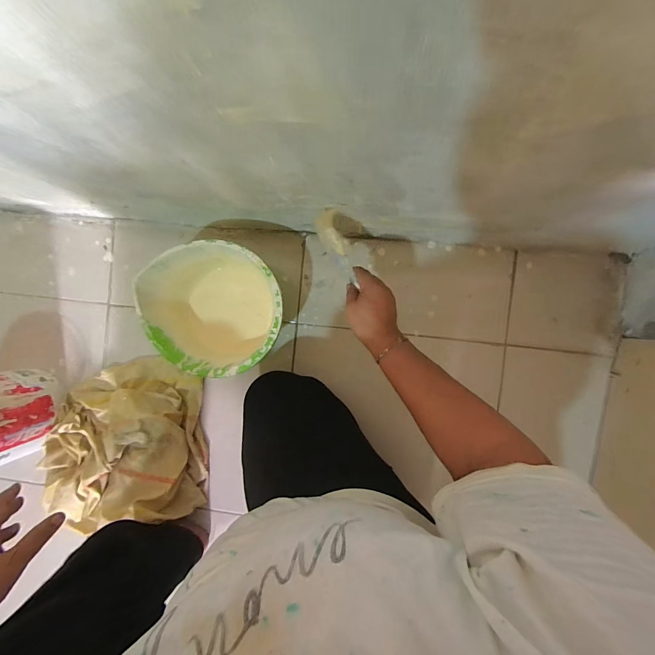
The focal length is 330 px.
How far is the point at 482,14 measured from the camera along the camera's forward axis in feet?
0.590

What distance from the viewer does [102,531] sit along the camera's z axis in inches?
24.59

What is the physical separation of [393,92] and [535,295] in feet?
1.740

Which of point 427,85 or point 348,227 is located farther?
point 348,227

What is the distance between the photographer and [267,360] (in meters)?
0.672

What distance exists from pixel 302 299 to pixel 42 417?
576mm

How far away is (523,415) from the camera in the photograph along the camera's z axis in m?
0.628

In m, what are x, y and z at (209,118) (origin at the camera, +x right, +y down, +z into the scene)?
(-0.108, -0.191, 0.305)

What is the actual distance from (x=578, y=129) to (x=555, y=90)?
0.201 feet

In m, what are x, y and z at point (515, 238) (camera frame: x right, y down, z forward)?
(0.346, -0.164, 0.613)

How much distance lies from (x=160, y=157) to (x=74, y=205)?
0.397 meters

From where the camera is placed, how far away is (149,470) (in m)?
0.688

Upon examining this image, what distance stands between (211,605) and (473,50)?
1.341ft

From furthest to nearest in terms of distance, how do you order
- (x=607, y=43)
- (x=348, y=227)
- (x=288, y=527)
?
(x=348, y=227) > (x=288, y=527) > (x=607, y=43)

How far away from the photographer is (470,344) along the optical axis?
25.46 inches

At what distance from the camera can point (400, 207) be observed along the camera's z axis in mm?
504

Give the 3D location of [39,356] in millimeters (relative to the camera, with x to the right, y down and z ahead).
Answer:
(-679, 69, 785)

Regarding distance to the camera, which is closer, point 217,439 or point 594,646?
point 594,646

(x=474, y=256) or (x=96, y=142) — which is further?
(x=474, y=256)

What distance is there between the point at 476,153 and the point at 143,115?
1.051 ft

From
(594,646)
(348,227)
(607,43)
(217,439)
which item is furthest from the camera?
(217,439)

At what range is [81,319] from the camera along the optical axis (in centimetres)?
72.2

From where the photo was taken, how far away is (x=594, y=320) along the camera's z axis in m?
0.625
